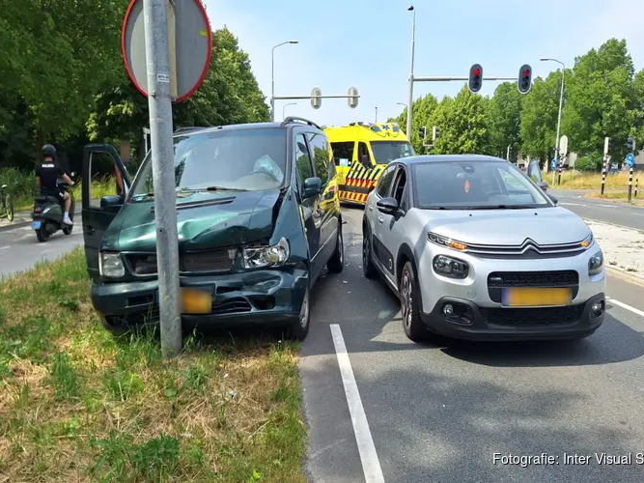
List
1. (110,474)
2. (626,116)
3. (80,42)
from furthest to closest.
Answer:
(626,116), (80,42), (110,474)

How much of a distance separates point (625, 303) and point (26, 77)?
1392cm

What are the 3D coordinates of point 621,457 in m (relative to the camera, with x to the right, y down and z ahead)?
(1.77, 1.28, 3.02)

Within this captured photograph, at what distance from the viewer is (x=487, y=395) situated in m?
3.82

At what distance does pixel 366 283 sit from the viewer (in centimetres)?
733

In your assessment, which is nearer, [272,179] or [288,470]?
[288,470]

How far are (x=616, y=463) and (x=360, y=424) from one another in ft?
5.02

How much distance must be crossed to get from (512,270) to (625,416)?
49.5 inches

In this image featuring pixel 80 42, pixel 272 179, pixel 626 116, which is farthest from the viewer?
pixel 626 116

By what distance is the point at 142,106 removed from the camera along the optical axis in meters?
29.5

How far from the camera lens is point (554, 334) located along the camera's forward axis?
4.19 m

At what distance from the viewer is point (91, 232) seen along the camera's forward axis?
18.2 feet

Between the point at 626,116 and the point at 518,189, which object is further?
the point at 626,116

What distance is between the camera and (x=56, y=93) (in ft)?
49.3

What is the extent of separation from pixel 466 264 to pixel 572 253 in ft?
2.91

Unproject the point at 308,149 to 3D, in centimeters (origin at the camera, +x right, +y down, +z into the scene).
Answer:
(-17, -116, 647)

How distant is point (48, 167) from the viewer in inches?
418

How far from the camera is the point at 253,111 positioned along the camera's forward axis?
54813mm

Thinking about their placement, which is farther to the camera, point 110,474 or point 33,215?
point 33,215

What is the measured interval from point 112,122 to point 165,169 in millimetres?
29019

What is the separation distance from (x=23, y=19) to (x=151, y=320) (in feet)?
44.0

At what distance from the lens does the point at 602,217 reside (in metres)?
16.1

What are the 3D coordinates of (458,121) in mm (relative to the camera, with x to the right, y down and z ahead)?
(18051, -15932, 67844)
